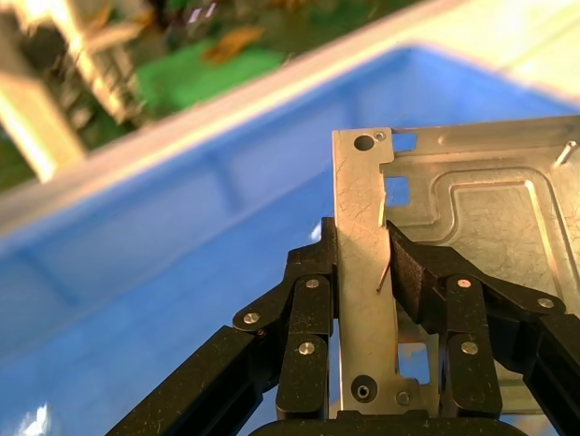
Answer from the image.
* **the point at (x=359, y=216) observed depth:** 16 cm
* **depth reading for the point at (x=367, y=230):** 16 cm
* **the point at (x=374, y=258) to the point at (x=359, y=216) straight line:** 2 cm
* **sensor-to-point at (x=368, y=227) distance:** 16 cm
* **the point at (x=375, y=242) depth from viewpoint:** 15 cm
